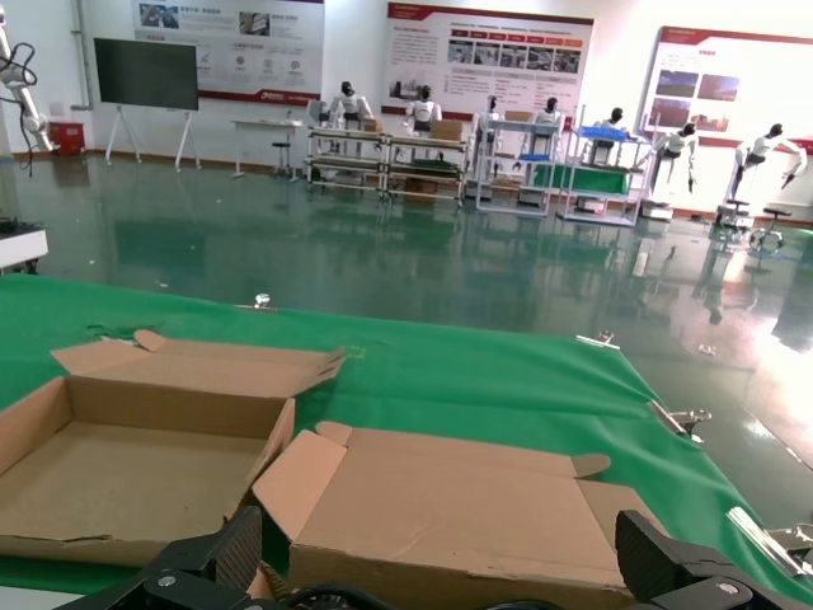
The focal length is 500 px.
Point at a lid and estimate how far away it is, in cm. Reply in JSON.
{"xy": [187, 365], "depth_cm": 62.6}
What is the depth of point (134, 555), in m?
0.33
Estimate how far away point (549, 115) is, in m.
5.50
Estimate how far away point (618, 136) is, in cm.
527.5
